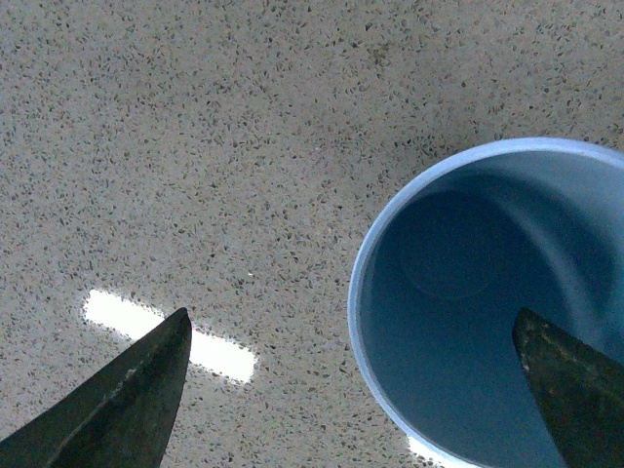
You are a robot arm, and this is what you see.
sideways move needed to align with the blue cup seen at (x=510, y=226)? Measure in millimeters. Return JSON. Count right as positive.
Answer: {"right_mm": 81}
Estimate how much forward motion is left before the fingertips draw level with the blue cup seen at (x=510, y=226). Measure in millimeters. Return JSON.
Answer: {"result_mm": 76}
